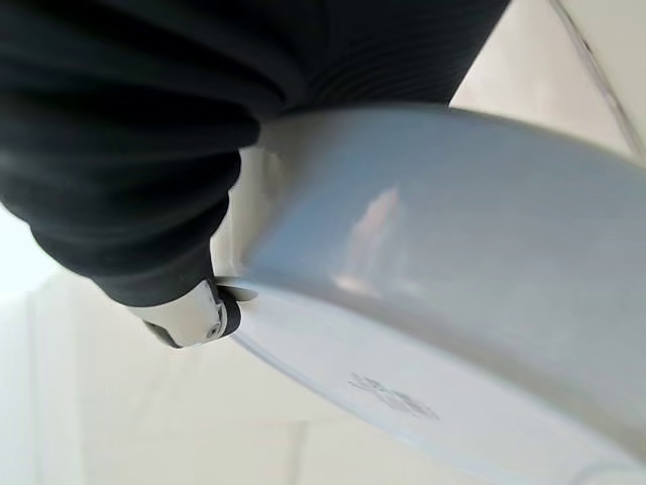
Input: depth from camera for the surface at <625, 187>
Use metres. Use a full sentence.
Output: The range from the camera to the surface at <625, 187> is 0.060 metres.
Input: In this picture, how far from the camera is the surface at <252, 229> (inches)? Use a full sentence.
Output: The depth of the surface at <252, 229> is 3.6 inches.
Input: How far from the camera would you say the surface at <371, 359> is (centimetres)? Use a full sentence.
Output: The surface at <371, 359> is at a depth of 10.0 centimetres.
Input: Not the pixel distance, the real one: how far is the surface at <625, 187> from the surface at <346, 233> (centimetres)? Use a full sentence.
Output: The actual distance between the surface at <625, 187> and the surface at <346, 233> is close to 5.5 centimetres.
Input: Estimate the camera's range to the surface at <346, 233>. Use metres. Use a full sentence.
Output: Relative to the camera, the surface at <346, 233> sits at a depth of 0.078 metres.
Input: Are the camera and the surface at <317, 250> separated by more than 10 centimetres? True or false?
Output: false
